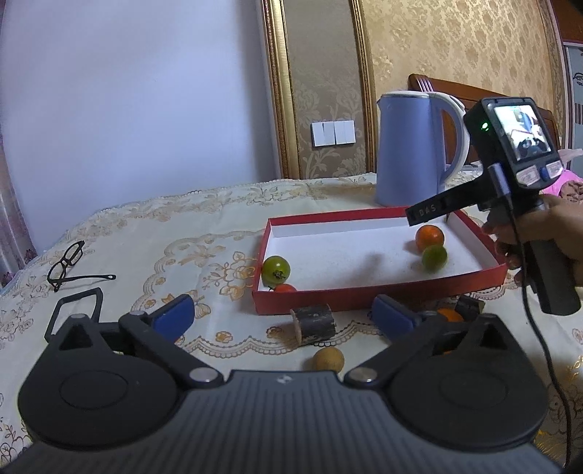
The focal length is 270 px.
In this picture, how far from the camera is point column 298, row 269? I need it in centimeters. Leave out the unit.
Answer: 35.4
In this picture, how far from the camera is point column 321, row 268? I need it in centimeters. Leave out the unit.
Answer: 35.1
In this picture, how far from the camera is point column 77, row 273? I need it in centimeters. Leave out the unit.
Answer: 39.2
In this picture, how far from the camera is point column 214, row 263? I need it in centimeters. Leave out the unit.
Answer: 38.9
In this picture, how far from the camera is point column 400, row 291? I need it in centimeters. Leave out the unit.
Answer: 25.8
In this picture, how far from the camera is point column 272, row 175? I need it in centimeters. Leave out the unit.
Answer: 106.4
